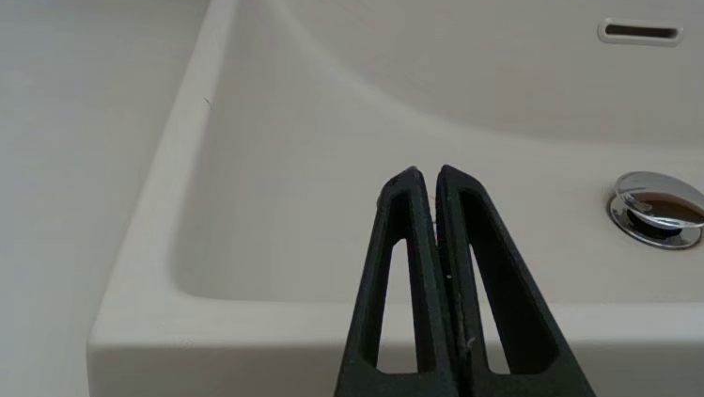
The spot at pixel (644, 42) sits 17.8 in from the camera.
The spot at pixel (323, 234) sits 13.0 in from the camera.
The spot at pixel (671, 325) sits 6.2 in from the camera.
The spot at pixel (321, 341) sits 6.3 in from the camera.
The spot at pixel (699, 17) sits 17.6 in from the camera.
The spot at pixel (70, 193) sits 11.4 in from the camera.
